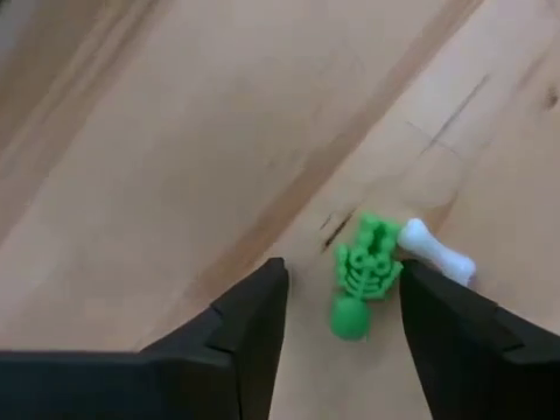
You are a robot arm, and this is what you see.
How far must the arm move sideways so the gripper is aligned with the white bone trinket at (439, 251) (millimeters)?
26 mm right
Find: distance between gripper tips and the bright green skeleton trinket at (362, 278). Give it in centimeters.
0.7 cm
